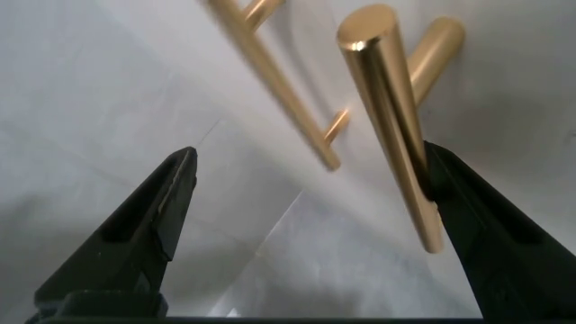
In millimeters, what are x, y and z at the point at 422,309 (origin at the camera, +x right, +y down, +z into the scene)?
(289, 316, 630)

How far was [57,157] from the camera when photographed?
1.560 ft

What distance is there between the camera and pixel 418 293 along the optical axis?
64.3 cm

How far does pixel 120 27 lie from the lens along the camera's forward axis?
448 mm

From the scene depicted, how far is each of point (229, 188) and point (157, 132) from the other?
0.23 m

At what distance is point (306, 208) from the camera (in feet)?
2.88

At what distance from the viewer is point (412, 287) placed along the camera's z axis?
65.4 centimetres

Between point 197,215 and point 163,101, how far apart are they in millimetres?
284

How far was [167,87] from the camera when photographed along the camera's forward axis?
52.8 cm

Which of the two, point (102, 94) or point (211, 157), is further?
point (211, 157)

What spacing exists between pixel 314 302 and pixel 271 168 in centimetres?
35.9

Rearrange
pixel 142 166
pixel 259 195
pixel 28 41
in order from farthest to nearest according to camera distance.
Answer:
pixel 259 195 > pixel 142 166 > pixel 28 41

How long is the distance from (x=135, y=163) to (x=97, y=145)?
7.0cm

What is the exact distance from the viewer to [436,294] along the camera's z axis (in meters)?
0.63

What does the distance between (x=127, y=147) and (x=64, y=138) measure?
0.09m

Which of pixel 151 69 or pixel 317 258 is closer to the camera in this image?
pixel 151 69

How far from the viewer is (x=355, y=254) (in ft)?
2.45

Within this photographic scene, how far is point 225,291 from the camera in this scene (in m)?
0.92

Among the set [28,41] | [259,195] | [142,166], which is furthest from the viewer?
[259,195]

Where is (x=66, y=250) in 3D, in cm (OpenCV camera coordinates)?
(-41.9, 17.2, 56.7)

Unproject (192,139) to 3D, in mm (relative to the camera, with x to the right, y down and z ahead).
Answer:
(-189, -43, 601)

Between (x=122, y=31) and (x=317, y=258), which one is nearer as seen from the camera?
(x=122, y=31)

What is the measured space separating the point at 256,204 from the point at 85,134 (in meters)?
0.44
